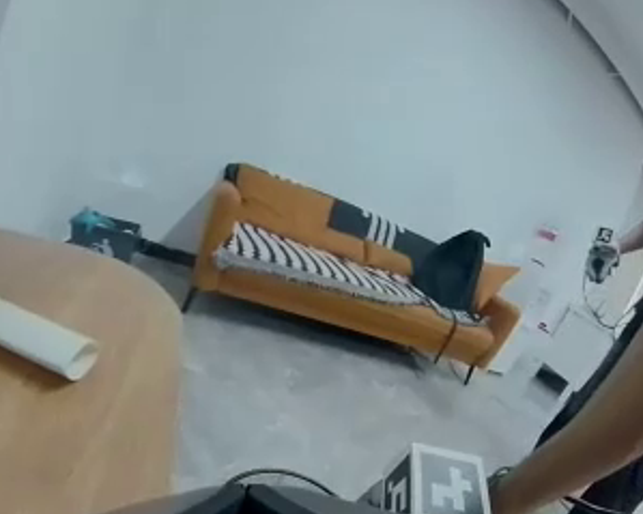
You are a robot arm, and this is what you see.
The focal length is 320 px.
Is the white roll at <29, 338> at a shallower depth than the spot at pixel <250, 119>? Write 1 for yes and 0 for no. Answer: 1
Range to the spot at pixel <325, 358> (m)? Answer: 1.397 m, roughly.
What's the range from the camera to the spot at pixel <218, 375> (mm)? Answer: The depth is 952 mm.
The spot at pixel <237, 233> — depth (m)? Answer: 1.280 m, roughly.
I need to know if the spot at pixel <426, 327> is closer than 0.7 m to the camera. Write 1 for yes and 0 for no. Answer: 0
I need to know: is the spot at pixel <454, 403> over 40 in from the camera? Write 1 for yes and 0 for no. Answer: 1
